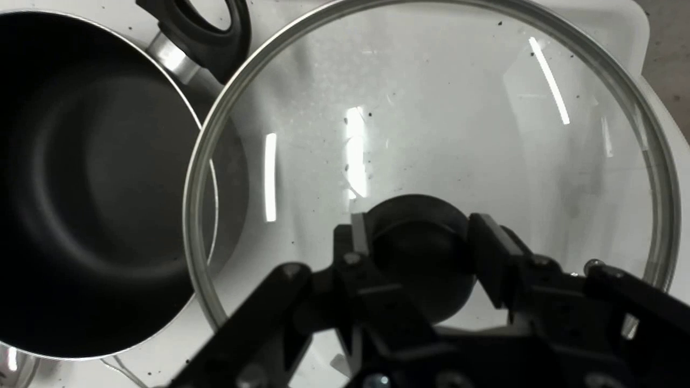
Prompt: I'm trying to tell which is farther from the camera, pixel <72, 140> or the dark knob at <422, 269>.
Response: It's pixel <72, 140>.

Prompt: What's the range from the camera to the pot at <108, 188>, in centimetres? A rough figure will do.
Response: About 38 cm.

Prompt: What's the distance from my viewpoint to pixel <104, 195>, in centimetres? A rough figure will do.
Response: I'd say 38 cm.

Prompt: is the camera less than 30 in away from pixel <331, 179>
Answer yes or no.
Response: yes

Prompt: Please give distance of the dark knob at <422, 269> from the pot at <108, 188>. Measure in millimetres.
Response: Just about 346 mm.

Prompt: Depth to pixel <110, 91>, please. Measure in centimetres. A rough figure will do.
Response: 36 cm or so.

